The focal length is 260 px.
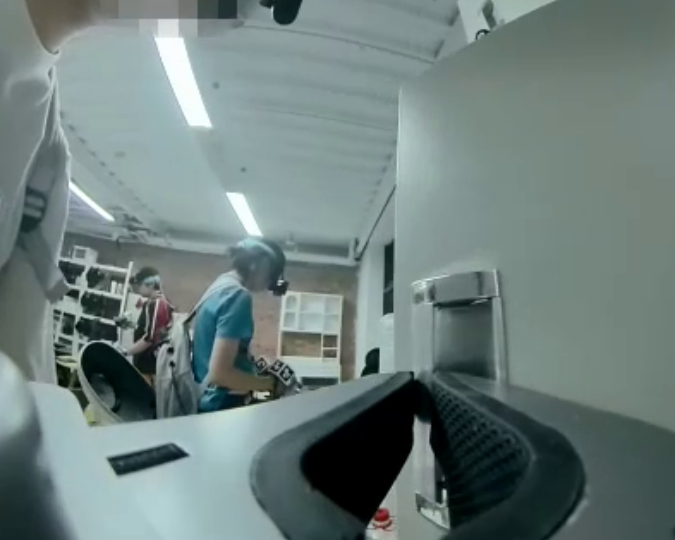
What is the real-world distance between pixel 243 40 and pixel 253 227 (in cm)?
254.5

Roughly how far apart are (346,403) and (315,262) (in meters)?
4.703

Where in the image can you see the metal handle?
(456, 313)

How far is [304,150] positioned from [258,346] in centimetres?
329.9

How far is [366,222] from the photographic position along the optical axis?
12.305ft

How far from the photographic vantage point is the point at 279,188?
312.4 centimetres

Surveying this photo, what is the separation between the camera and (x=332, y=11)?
1116 mm

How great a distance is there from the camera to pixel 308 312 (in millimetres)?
4558

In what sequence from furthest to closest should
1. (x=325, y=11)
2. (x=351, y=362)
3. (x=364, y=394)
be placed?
(x=351, y=362)
(x=325, y=11)
(x=364, y=394)

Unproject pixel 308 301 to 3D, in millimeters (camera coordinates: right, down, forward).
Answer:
(-502, 540, 4587)

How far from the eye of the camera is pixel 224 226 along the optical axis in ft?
14.575

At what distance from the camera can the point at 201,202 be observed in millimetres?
3672

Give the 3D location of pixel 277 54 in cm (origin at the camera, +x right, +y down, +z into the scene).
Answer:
(-49.2, -138.5, 145.2)

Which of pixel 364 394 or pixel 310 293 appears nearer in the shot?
pixel 364 394

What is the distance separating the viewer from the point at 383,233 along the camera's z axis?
3.560 meters

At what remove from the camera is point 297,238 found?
15.356ft

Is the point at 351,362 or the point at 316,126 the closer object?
the point at 316,126

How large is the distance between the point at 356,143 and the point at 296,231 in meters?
2.359
